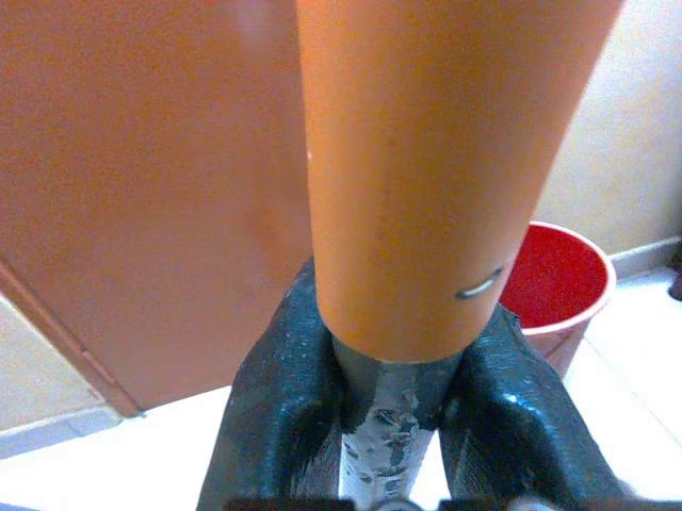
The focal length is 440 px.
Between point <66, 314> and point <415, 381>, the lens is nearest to point <415, 381>.
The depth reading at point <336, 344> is 0.064 metres.
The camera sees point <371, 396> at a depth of 0.067 metres.
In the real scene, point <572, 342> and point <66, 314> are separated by 0.869 metres, point to point.
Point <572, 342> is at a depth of 0.701 metres.
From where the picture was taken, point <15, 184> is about 0.625 metres away.
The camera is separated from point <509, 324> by 0.068 metres.
